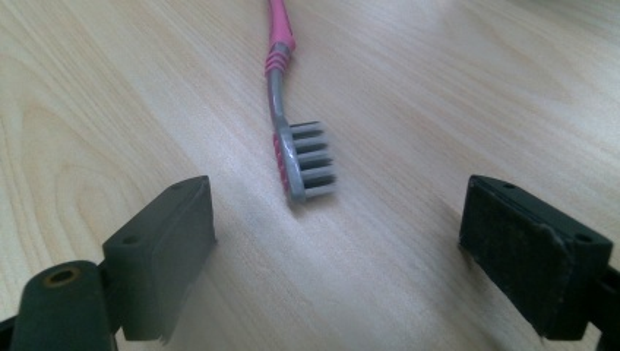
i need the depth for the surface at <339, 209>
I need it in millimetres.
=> 108
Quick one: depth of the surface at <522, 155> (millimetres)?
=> 119
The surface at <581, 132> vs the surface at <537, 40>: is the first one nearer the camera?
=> Yes.
